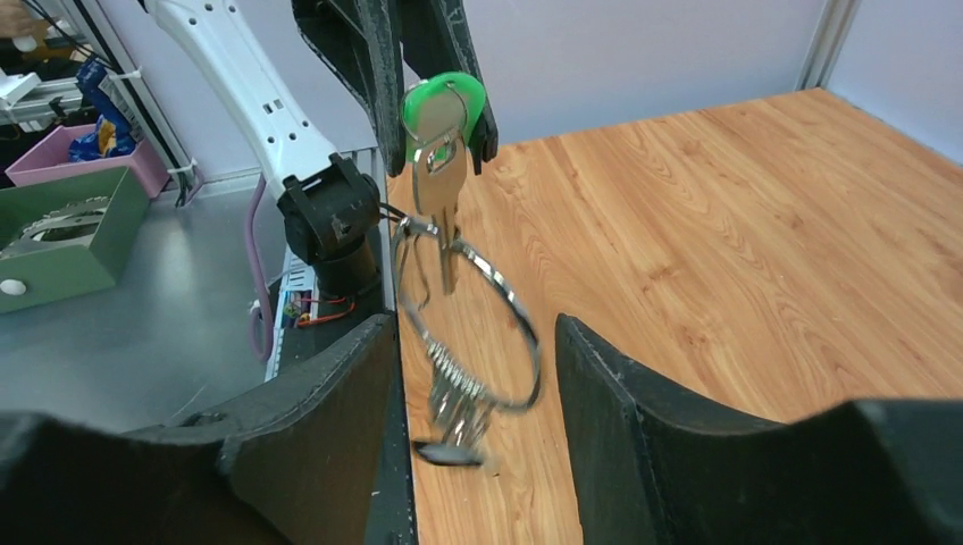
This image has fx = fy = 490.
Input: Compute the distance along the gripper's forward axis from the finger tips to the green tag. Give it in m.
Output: Approx. 0.031 m.
